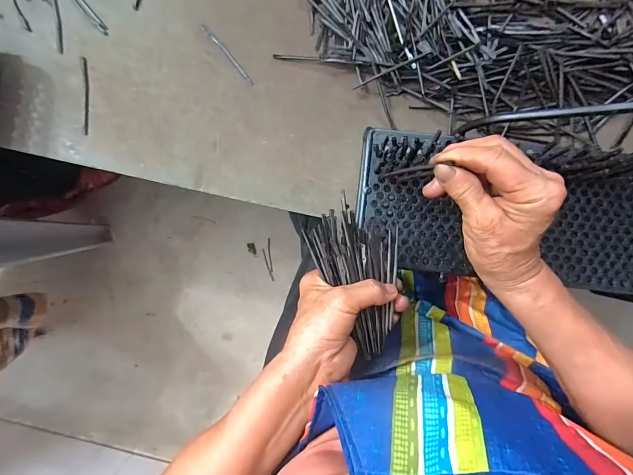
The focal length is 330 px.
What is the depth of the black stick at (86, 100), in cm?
42.6
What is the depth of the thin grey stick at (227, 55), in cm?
42.6
